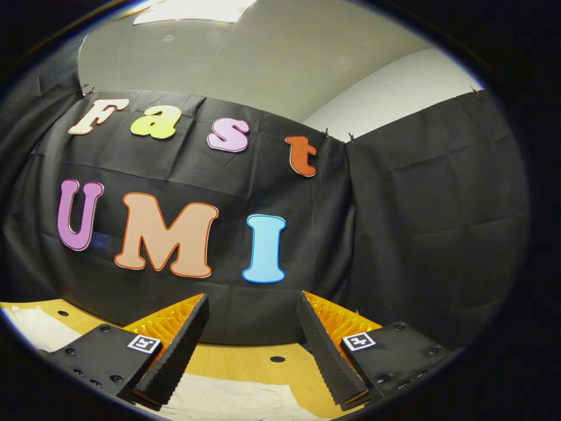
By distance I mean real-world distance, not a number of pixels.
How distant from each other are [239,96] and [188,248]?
2.637 m

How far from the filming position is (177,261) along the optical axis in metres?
0.561

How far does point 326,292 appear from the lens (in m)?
0.784

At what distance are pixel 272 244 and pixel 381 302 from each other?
659 millimetres

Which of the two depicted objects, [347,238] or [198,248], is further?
[347,238]

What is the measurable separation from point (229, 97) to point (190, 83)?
2.084 feet

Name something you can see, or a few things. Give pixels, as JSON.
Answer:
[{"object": "table", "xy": [252, 360]}, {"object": "pale ceiling", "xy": [239, 64]}, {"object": "trousers", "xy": [235, 400]}, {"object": "booth wall", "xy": [421, 223]}]

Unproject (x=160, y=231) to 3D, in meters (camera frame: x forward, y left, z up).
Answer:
(0.549, 0.409, -0.083)

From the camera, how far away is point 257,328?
60.6 centimetres

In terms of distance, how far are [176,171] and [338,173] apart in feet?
2.953

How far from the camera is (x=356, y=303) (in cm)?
82.7

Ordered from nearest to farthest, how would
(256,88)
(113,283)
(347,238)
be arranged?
(113,283), (347,238), (256,88)

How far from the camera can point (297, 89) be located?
2.212 meters

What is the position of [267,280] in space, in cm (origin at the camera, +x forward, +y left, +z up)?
(66.0, 4.1, -30.0)

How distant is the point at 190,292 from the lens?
563 millimetres

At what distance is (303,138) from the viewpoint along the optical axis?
96.7 centimetres

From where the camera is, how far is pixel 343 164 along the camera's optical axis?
1.168 m

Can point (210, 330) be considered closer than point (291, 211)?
Yes
